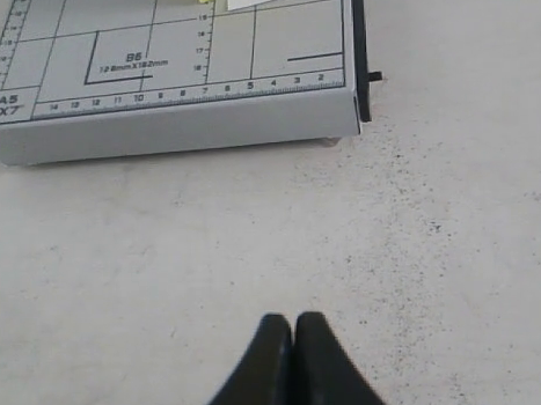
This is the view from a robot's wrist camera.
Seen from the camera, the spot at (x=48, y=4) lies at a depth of 30 centimetres.
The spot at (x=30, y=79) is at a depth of 27 centimetres.
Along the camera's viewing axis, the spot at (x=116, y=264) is 26 centimetres out.
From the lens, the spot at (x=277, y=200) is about 26 centimetres away.
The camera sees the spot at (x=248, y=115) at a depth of 25 centimetres.
